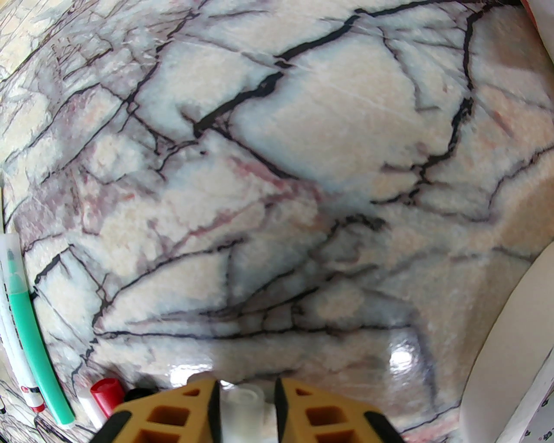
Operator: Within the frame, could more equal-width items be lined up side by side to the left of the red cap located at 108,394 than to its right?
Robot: no
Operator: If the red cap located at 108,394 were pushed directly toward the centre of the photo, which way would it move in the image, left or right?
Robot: right
